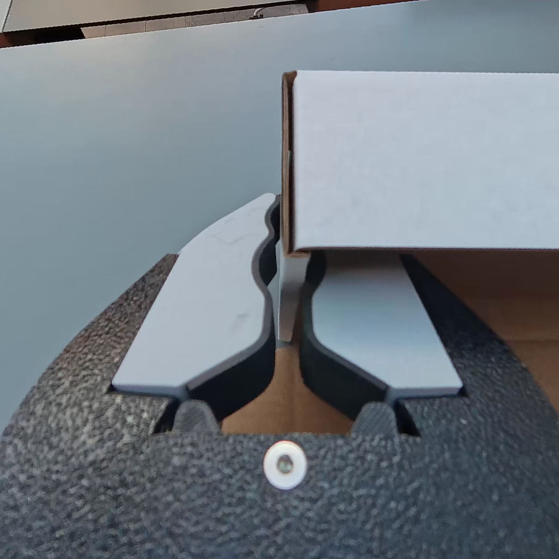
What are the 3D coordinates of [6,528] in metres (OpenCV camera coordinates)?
(-0.036, 0.032, 0.053)

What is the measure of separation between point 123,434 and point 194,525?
0.02m

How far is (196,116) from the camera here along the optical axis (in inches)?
8.54

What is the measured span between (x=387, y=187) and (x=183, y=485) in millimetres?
63

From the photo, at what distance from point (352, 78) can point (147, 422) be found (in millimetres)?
88

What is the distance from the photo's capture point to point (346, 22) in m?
0.25

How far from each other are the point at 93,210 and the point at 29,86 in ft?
0.41

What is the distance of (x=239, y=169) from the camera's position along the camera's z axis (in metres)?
0.20

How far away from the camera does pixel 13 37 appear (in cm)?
25.3

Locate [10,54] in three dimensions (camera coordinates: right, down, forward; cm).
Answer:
(-20.0, -17.0, 24.1)

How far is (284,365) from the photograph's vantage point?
0.16m

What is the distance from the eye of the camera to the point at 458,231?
0.225ft

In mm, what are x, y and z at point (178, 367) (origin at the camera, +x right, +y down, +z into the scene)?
(-19, 15, 70)

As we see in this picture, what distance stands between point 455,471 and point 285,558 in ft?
0.08

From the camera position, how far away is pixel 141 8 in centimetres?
26.0

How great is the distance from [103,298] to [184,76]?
0.535ft

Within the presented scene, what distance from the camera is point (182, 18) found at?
26.1 centimetres

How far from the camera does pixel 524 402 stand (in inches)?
2.50
